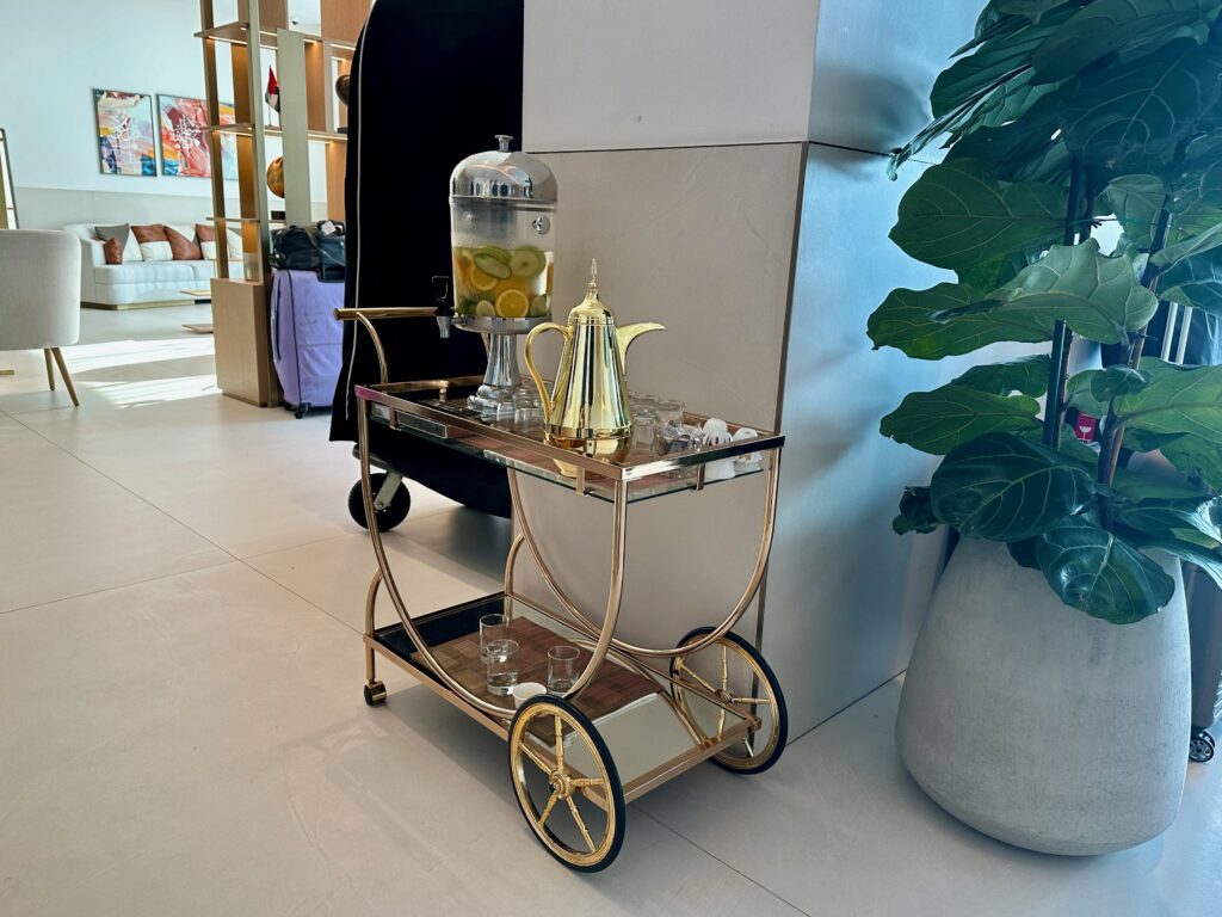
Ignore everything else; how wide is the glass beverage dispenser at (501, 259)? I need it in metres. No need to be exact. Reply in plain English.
Width-wise, the glass beverage dispenser at (501, 259) comes in at 0.2 meters.

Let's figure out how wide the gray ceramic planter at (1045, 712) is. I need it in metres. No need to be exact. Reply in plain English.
In reality, the gray ceramic planter at (1045, 712) is 0.5 meters wide.

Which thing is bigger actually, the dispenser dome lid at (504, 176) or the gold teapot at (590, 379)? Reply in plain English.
Out of the dispenser dome lid at (504, 176) and the gold teapot at (590, 379), the one that is bigger in person is the gold teapot.

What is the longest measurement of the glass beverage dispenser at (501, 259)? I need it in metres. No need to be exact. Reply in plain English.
From one end to the other, the glass beverage dispenser at (501, 259) is roughly 0.5 meters.

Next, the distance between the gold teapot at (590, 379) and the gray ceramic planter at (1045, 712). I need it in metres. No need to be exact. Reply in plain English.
The real-world distance between the gold teapot at (590, 379) and the gray ceramic planter at (1045, 712) is approximately 1.0 meters.

